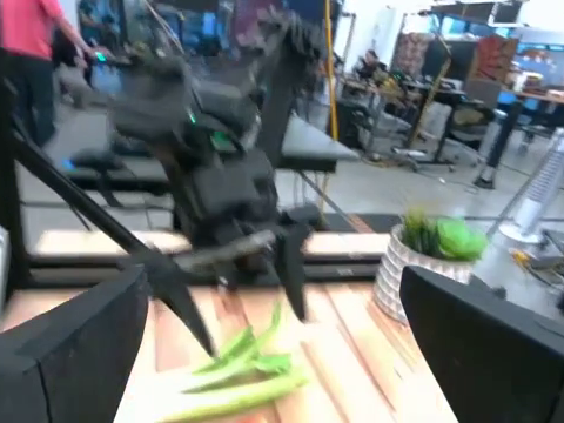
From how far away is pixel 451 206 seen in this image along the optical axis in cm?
382.3

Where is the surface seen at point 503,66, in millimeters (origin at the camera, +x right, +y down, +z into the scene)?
(2705, -1784, 4957)

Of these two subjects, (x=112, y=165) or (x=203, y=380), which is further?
(x=112, y=165)

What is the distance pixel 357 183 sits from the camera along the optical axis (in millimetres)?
3983

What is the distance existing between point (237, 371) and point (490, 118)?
5657 millimetres

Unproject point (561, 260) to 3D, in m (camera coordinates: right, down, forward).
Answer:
(1.908, 0.336, 2.804)

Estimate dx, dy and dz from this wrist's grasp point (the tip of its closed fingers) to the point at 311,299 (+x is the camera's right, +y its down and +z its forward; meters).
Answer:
(0.049, 0.128, 0.540)

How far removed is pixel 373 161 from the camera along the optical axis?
4.895 meters

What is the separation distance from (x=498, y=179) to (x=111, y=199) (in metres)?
5.084

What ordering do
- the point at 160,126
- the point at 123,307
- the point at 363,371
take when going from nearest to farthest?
the point at 123,307 < the point at 160,126 < the point at 363,371

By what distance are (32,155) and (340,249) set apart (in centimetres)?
58.3

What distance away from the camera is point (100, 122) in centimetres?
116.4

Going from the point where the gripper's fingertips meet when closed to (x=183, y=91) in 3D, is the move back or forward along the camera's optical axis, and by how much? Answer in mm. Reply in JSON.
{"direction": "forward", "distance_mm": 186}

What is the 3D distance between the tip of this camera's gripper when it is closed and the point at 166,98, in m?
0.229

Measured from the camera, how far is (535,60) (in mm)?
4974

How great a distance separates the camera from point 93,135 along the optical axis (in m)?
1.024

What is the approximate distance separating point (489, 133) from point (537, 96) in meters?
0.615

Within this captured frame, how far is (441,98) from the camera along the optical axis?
15.604 feet

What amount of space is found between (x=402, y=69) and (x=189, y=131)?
5444 mm

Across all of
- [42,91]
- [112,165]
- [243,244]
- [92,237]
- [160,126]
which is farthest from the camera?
[42,91]

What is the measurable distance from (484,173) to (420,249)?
4724 mm

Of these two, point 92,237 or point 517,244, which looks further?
point 517,244

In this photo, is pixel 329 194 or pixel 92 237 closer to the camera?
pixel 92 237

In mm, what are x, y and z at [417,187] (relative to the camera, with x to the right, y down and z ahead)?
(1422, -254, 4197)

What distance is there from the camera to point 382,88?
16.875ft

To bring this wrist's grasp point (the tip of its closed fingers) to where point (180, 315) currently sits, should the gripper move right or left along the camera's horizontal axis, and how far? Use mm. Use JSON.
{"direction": "left", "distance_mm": 81}

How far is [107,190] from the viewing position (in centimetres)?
83.0
